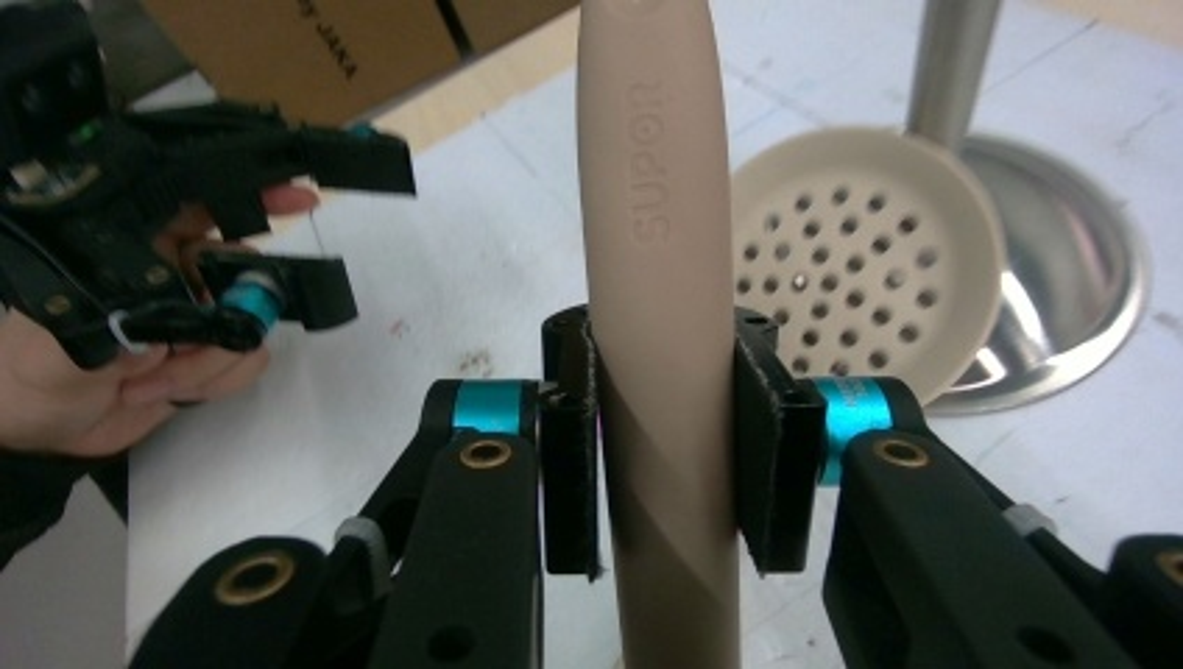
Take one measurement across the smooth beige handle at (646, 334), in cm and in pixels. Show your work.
Physical size ≈ 2.0 cm
Edge pixels: (596, 337), (733, 330)
Size in pixels = √((733 − 596)² + (337 − 330)²) = 137 px
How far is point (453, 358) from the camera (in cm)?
27.4
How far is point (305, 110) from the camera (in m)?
1.71
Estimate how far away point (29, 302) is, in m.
0.16
